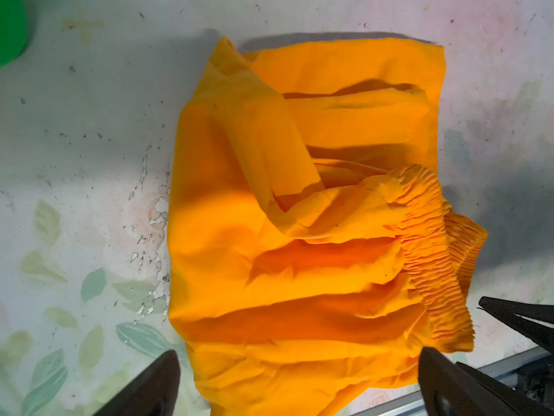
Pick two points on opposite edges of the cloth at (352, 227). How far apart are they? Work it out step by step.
Real size ≈ 27.1 cm
Endpoints: (168, 227), (480, 227)
Size in pixels = 480 - 168 = 312 px
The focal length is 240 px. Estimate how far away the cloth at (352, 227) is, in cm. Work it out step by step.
Distance from the camera = focal length * real size / size in pixels = 240 * 27.1 / 312 = 20.8 cm
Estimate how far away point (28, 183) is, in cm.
17.4
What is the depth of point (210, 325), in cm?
18.8
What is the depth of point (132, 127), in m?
0.186
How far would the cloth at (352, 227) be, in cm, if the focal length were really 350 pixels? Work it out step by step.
Distance from the camera = focal length * real size / size in pixels = 350 * 27.1 / 312 = 30.4 cm
